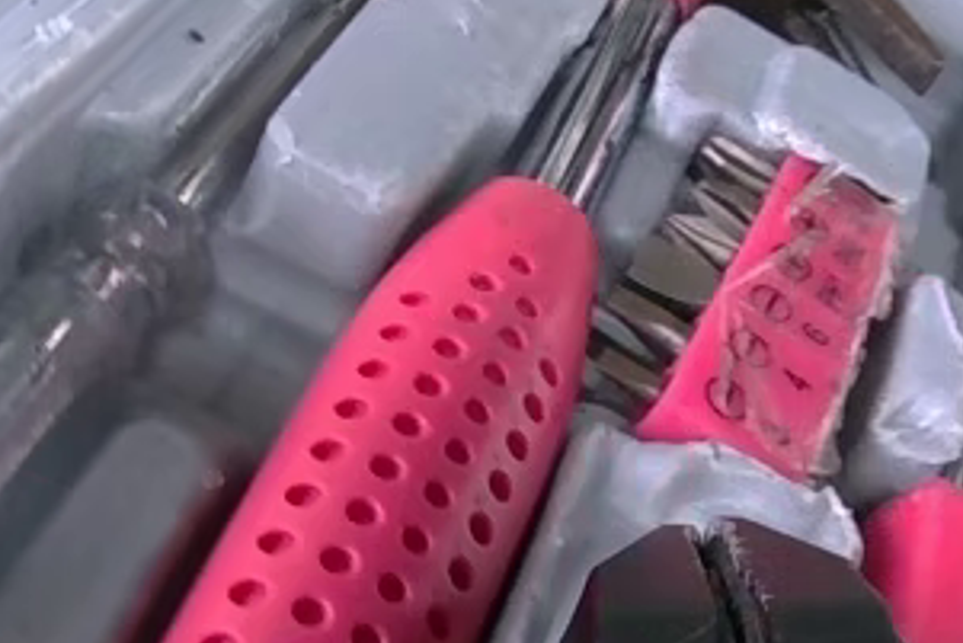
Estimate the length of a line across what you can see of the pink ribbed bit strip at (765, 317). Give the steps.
True size: about 1.7 cm
Edge pixels: (714, 292), (857, 364)
Size in the image = sqrt((857 - 714)^2 + (364 - 292)^2) = 160 px
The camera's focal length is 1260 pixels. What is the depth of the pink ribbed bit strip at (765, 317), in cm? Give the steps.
Depth = focal length * true size / size in the image = 1260 * 1.7 / 160 = 13.4 cm
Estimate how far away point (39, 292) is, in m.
0.099
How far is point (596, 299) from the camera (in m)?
0.130
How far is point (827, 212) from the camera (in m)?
0.140
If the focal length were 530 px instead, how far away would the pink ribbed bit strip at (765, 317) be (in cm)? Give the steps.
Depth = focal length * true size / size in the image = 530 * 1.7 / 160 = 5.6 cm
